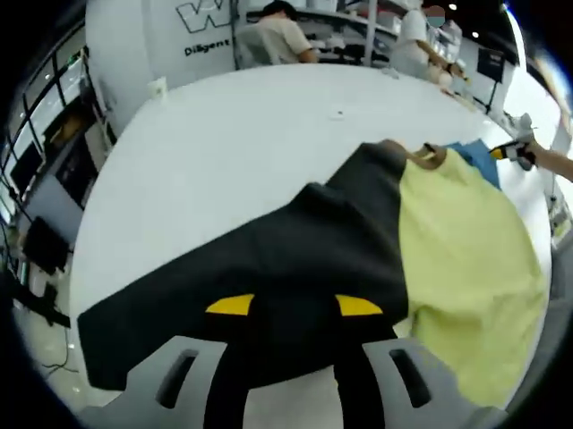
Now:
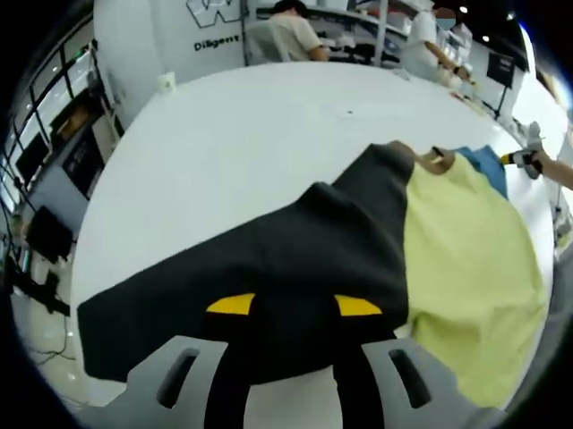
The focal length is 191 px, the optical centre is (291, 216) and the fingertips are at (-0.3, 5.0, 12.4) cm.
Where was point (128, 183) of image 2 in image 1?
[122, 187]
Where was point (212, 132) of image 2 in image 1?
[203, 137]
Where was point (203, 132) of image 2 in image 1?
[194, 137]
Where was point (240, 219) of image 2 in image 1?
[235, 222]
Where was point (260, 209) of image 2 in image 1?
[254, 212]
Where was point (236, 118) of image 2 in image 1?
[227, 122]
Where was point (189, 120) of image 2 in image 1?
[180, 123]
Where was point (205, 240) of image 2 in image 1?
[202, 244]
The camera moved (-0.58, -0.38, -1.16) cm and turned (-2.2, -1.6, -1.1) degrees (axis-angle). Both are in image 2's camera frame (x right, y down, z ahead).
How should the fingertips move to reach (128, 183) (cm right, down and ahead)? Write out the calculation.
Same point in image 1: (122, 187)
Lens distortion: too large to triangulate
Estimated depth ≈ 14.1 cm
Right of the camera ≈ -16.8 cm
Down from the camera ≈ -3.4 cm
From the fingertips = (right, down, depth) - fingertips = (-16.8, -3.4, 14.1) - (-0.3, 5.0, 12.4) = (-16.5, -8.4, 1.7) cm
Is that point where the fingertips would close? no
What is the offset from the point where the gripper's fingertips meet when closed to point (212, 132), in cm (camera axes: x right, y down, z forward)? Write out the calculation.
Same point in image 1: (203, 137)
Lens distortion: too large to triangulate
Estimated depth ≈ 20.8 cm
Right of the camera ≈ -9.8 cm
Down from the camera ≈ -10.5 cm
From the fingertips = (right, down, depth) - fingertips = (-9.8, -10.5, 20.8) - (-0.3, 5.0, 12.4) = (-9.5, -15.5, 8.4) cm
Is that point where the fingertips would close? no
